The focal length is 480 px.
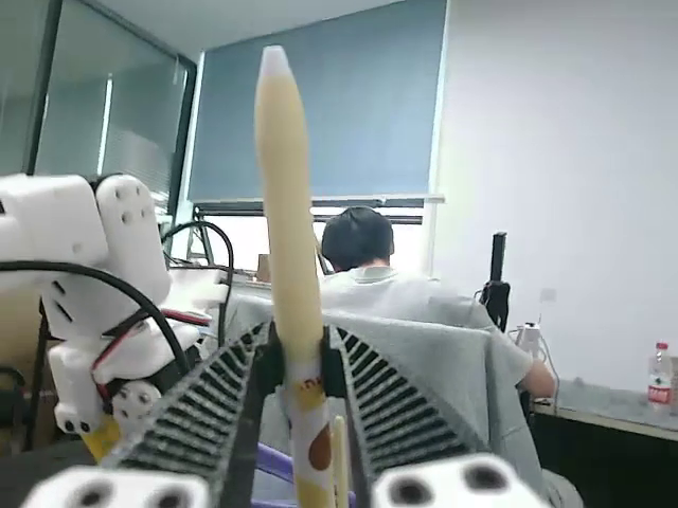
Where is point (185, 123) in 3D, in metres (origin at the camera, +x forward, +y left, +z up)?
(3.370, 1.025, 0.880)

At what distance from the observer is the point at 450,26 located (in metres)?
2.38

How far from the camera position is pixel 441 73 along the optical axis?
7.694ft

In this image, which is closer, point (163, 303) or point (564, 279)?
point (163, 303)

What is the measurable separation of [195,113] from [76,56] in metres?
0.77

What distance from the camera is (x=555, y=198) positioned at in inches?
78.98

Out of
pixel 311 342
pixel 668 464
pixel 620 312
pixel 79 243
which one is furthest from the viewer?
pixel 620 312

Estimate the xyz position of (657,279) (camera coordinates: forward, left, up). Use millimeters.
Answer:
(1777, -1199, -115)

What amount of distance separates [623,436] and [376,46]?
2117mm

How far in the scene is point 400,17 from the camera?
2.52 meters

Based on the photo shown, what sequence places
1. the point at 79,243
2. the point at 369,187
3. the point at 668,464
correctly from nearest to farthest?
the point at 79,243 → the point at 668,464 → the point at 369,187

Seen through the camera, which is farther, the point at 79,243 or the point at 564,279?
the point at 564,279

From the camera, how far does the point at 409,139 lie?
7.805 feet

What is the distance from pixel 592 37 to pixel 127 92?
2.63 m

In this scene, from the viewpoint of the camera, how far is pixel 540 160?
6.755 feet

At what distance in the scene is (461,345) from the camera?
0.62 metres

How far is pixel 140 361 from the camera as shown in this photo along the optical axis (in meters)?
0.22

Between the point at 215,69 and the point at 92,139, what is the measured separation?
934 millimetres

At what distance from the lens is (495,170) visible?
215.4cm

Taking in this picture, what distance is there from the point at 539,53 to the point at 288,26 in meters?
1.54

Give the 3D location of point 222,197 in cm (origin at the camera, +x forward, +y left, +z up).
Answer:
(305.9, 69.7, 32.8)

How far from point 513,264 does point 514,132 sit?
58.7cm

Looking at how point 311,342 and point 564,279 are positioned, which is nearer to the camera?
point 311,342
